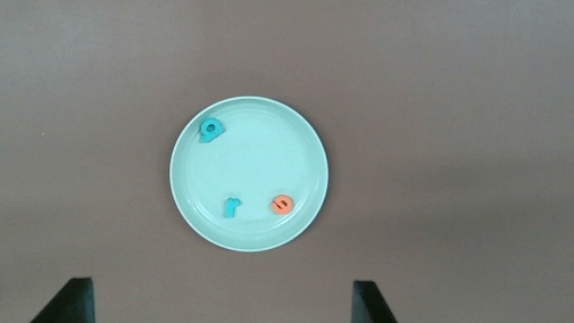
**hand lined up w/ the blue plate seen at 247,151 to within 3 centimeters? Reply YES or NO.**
YES

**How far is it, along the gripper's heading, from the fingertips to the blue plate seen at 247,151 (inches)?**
16.0 inches

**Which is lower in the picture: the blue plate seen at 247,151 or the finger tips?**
the finger tips

